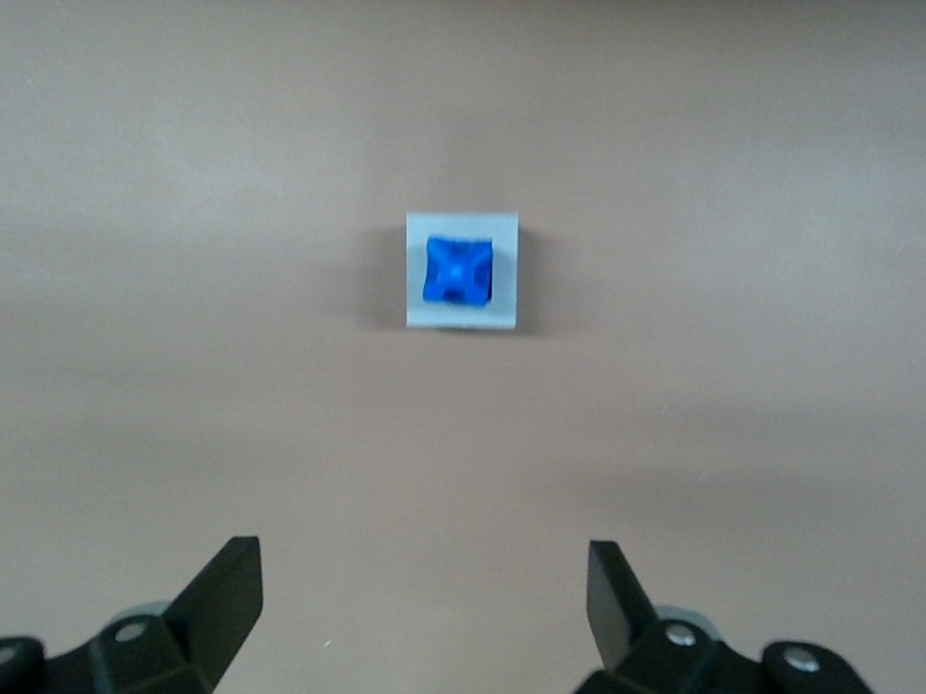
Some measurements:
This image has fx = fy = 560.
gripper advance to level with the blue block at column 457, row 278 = 12.0 in
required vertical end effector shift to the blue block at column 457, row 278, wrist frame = up 2.8 in
